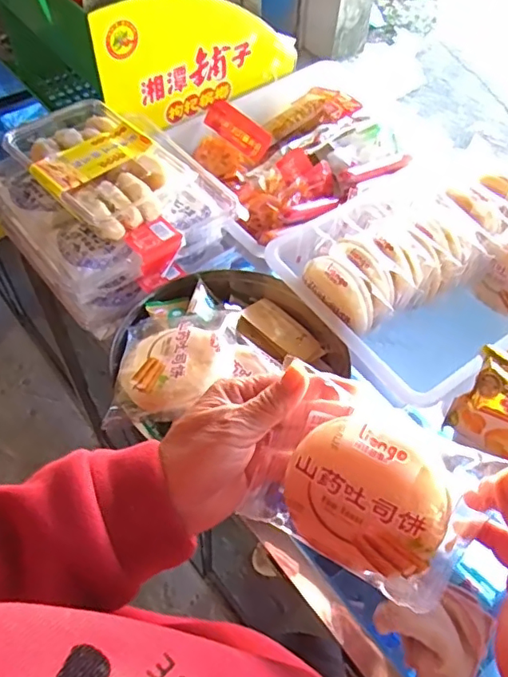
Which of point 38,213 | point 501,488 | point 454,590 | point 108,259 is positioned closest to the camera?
point 501,488

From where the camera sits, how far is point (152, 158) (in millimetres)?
572

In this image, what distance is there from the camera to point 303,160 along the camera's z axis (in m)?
0.676

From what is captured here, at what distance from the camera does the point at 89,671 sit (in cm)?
19.3

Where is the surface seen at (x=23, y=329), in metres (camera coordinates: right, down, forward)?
(-0.603, -0.024, 1.442)

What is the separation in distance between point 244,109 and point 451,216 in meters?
0.339

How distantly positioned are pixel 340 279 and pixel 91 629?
412 millimetres

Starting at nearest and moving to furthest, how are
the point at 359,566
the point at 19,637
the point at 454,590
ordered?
the point at 19,637
the point at 359,566
the point at 454,590

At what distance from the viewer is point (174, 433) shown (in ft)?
1.004

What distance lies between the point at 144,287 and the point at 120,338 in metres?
0.079

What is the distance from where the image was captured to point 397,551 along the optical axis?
0.989 ft

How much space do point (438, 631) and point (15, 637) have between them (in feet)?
1.170

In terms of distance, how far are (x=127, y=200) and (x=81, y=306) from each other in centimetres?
11.7

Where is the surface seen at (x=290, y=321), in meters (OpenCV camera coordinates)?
(0.040, -0.019, 0.603)

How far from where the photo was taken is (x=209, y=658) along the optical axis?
0.758ft

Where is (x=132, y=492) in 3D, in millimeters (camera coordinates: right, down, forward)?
(-64, 82, 289)

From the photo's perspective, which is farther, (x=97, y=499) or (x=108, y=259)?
(x=108, y=259)

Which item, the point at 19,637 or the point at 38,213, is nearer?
the point at 19,637

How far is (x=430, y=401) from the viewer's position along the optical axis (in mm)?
506

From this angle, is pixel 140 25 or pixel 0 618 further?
pixel 140 25

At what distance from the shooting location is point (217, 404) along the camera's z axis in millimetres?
310

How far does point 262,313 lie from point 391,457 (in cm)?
32.1

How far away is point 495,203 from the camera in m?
0.643
